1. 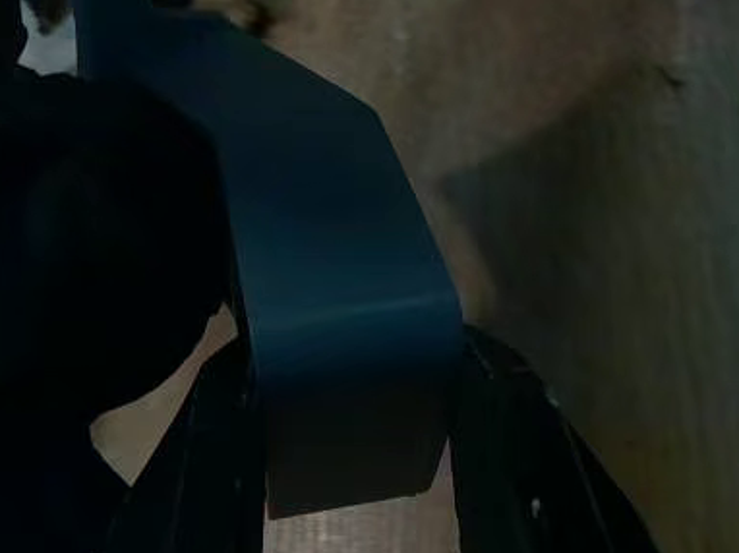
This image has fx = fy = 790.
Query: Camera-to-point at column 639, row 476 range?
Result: 0.140m
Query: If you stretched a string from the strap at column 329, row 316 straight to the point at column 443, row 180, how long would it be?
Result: 0.110m
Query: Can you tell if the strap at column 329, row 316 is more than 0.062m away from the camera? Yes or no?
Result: yes
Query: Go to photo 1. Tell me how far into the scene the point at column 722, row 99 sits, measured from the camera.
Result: 0.153m
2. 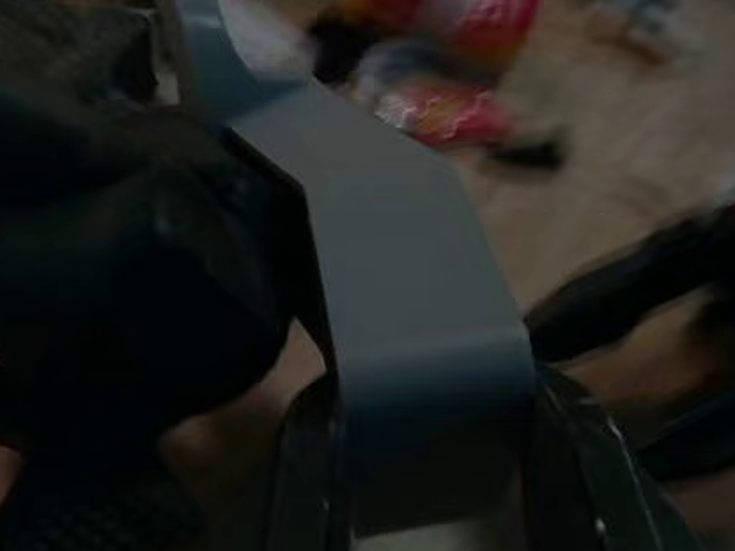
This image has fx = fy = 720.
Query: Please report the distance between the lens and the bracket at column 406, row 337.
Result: 0.093m
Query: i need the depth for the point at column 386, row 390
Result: 0.090m
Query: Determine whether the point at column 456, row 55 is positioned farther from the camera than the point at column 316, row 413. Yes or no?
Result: yes
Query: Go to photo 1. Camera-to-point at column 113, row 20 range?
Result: 0.136m
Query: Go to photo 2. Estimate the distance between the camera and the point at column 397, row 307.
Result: 0.097m
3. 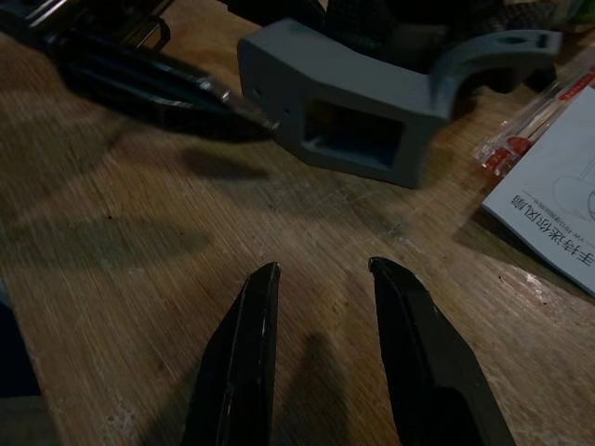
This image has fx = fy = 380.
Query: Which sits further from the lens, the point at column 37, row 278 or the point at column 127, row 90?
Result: the point at column 37, row 278
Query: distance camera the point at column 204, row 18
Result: 0.286m
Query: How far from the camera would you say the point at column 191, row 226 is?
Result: 0.167m
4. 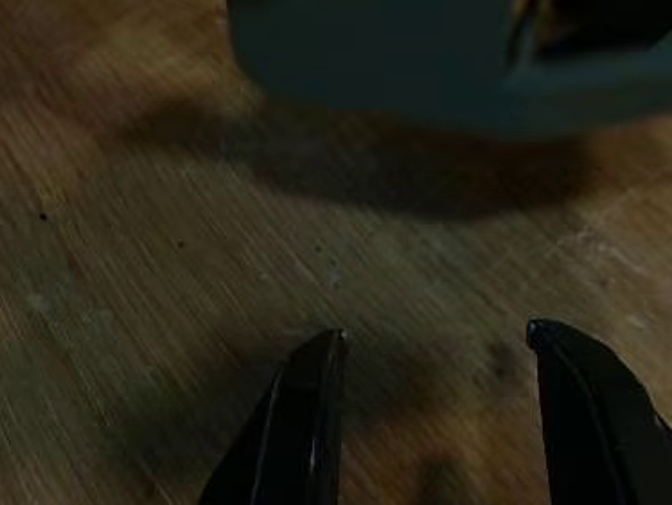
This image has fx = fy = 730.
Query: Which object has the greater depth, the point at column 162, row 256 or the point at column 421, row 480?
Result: the point at column 162, row 256
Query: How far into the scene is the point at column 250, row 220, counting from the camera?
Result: 0.171m
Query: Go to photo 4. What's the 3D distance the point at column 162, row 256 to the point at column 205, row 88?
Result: 0.055m
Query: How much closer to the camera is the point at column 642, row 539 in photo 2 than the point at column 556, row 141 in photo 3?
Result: 0.099m
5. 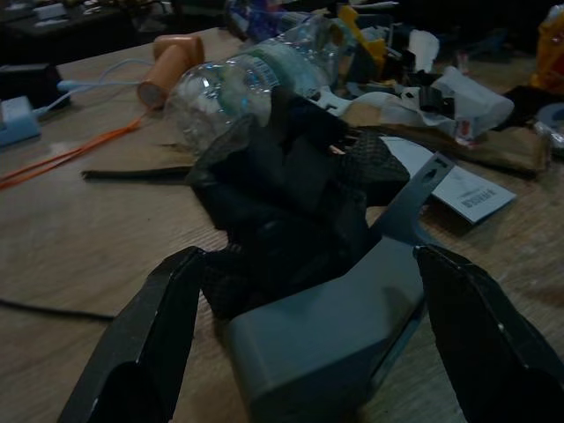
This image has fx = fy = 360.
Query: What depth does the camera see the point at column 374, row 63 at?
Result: 0.344m
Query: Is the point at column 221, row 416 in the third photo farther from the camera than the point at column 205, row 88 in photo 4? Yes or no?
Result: no
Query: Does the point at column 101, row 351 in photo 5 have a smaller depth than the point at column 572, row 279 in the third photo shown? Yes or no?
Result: yes
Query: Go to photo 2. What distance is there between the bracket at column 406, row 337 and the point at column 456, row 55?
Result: 0.296m
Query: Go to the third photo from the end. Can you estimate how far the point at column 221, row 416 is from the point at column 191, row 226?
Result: 0.113m
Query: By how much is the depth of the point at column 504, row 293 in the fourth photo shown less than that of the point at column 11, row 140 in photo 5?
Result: 0.196m
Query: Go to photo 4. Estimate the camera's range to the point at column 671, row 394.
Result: 0.135m
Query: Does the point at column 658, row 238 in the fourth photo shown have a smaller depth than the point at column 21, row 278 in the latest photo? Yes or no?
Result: yes
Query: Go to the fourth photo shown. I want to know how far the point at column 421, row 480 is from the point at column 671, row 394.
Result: 0.050m
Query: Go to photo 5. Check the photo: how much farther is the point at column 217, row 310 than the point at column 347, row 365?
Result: 0.044m
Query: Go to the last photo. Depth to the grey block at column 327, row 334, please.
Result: 0.118m
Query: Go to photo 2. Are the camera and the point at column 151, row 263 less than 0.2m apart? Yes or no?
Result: yes
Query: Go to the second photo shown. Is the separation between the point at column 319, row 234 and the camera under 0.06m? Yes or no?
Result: no
